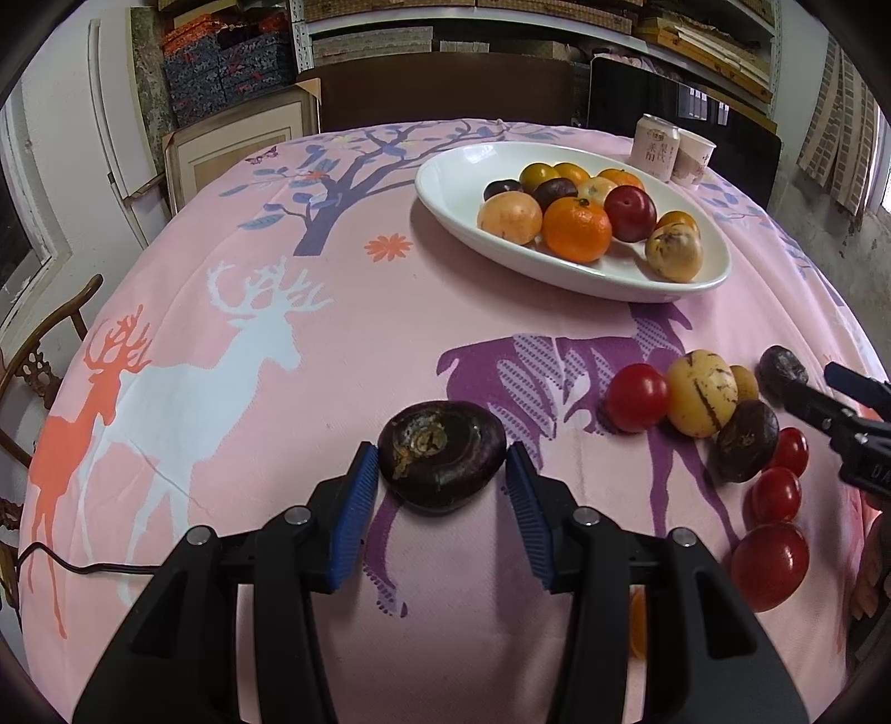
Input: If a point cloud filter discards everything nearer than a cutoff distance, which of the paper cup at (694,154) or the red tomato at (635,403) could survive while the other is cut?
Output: The paper cup.
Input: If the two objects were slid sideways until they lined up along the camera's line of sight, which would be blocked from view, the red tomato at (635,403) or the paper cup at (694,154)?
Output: The paper cup.
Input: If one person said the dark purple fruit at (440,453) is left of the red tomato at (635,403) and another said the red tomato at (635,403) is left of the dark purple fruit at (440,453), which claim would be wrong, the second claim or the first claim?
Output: The second claim.
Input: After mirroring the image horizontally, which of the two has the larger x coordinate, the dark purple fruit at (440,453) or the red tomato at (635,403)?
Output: The dark purple fruit.
